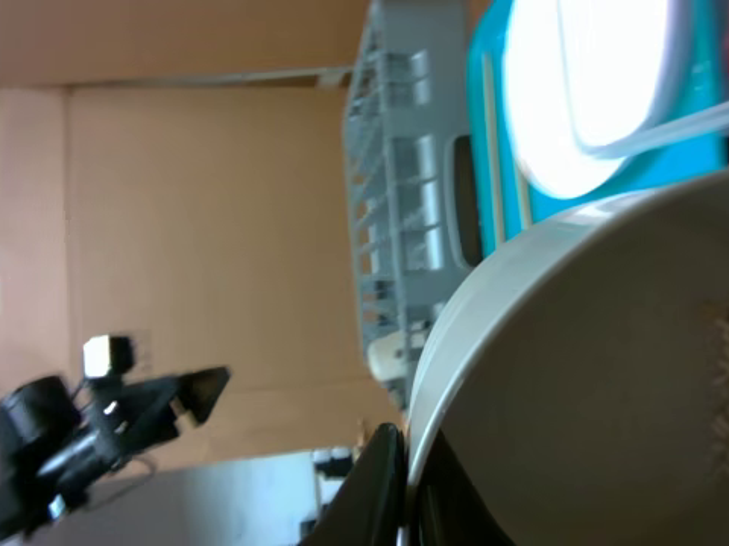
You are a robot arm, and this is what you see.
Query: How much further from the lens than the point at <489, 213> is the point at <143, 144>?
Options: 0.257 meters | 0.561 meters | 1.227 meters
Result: 0.561 meters
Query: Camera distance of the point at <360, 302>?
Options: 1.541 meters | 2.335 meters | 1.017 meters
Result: 1.017 meters
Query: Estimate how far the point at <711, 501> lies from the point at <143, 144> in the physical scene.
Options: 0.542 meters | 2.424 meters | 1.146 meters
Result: 1.146 meters
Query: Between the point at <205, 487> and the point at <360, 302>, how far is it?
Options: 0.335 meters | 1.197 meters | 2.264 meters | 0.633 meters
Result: 2.264 meters
